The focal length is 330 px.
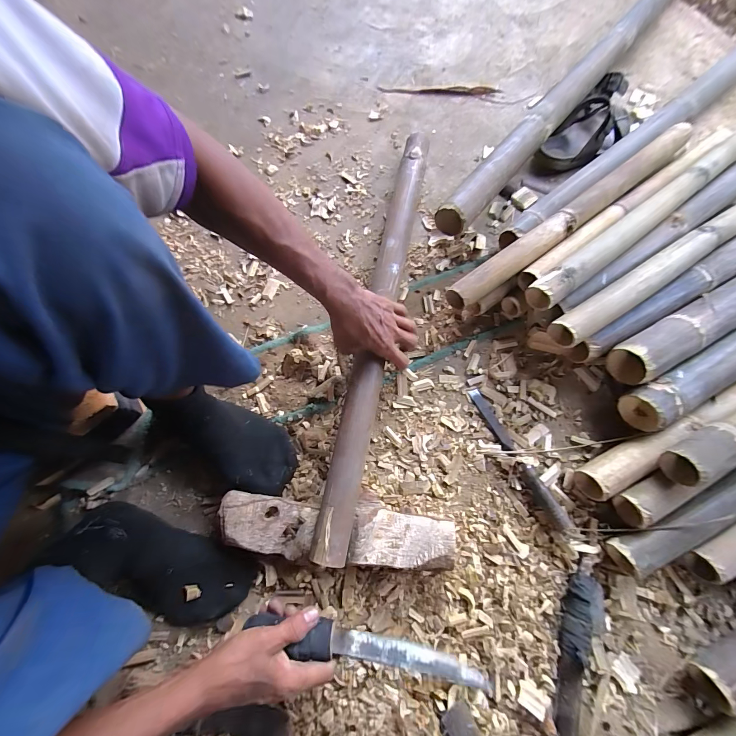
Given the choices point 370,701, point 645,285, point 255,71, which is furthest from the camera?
point 255,71

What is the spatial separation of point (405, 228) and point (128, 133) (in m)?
0.45

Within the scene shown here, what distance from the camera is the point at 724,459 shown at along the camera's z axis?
1.457ft

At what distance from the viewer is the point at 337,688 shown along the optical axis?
446 millimetres

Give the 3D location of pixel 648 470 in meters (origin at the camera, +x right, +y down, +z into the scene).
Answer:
(0.418, 0.153, 0.493)

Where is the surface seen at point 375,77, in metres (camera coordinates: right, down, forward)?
(0.019, -0.693, 0.789)

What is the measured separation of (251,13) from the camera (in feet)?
2.69

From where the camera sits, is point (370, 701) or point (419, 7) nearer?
point (370, 701)

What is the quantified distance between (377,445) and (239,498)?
0.22m

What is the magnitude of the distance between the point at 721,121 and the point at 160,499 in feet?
4.71

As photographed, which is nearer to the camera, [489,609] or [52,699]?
[52,699]

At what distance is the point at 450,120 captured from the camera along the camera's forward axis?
29.99 inches

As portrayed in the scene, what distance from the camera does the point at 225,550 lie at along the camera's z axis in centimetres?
47.8

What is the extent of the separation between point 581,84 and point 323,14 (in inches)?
25.68

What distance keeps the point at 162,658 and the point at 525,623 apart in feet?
1.67

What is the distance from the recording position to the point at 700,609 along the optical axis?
48.3cm

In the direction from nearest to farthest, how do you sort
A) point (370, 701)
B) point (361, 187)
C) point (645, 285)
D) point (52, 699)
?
1. point (52, 699)
2. point (370, 701)
3. point (645, 285)
4. point (361, 187)

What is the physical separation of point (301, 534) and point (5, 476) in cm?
31.9

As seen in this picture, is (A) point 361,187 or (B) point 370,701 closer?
(B) point 370,701

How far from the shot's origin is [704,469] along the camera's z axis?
0.44 meters

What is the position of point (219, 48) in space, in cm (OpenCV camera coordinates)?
(-34.7, -74.7, 77.3)

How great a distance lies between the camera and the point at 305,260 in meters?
0.39

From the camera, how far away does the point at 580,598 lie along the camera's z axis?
467mm
